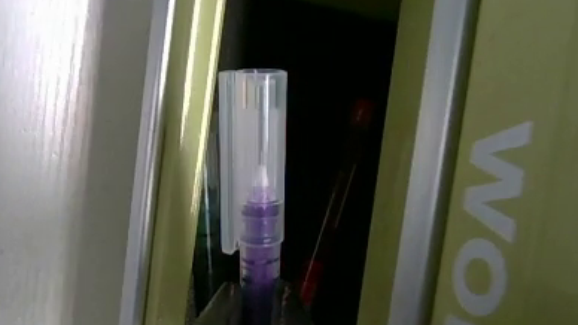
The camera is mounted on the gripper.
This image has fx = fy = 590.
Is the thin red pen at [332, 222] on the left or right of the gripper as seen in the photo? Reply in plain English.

For alignment with the thin red pen at [332, 222], the direction of travel is right.

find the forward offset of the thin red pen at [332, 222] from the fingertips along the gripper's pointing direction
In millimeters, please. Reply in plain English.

Measured along the approach axis, the fingertips are short of the thin red pen at [332, 222] by 86 mm.

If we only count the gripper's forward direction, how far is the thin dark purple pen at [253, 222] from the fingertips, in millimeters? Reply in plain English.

The approach-axis offset between the TCP and the thin dark purple pen at [253, 222] is 11 mm.

